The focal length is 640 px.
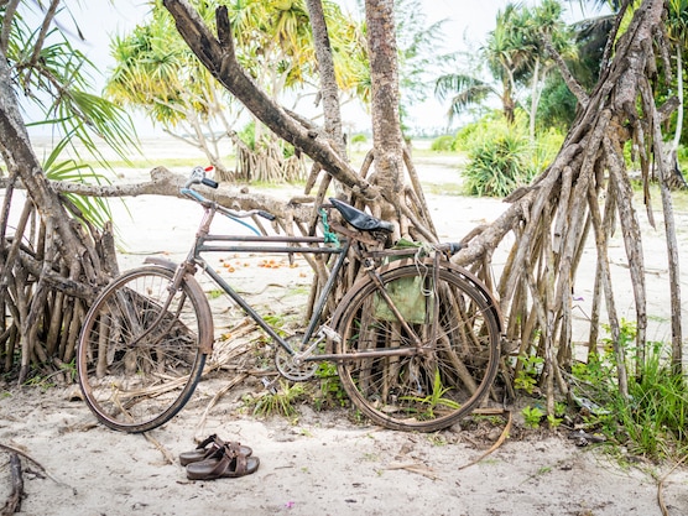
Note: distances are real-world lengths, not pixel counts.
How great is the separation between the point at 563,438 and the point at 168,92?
15762 mm

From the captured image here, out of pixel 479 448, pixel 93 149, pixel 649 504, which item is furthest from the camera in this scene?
pixel 93 149

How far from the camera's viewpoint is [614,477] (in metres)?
2.51

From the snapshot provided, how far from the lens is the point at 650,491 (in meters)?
2.40

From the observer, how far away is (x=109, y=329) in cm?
349

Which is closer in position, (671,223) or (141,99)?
(671,223)

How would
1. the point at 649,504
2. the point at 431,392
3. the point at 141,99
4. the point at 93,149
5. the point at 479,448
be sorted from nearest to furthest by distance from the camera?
1. the point at 649,504
2. the point at 479,448
3. the point at 431,392
4. the point at 93,149
5. the point at 141,99

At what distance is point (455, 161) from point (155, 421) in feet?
74.1

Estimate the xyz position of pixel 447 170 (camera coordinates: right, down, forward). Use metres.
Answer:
(3.25, -2.76, 20.15)

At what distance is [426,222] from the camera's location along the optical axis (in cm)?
367

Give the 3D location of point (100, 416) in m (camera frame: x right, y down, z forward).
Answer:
(-1.13, 0.73, 2.98)

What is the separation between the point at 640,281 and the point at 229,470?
1986mm

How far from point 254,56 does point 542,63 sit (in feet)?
44.5

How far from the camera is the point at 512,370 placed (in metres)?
3.23

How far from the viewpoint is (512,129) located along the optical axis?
1452 cm

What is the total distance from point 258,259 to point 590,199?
4.07 metres

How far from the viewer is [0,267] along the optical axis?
3.50 metres

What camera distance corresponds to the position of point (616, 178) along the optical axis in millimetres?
3015

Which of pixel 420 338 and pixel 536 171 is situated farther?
pixel 536 171

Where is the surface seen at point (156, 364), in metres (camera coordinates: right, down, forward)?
(-1.03, 0.59, 3.54)

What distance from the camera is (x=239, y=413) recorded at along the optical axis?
10.1 ft

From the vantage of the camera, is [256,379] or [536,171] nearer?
[256,379]

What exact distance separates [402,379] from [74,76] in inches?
105
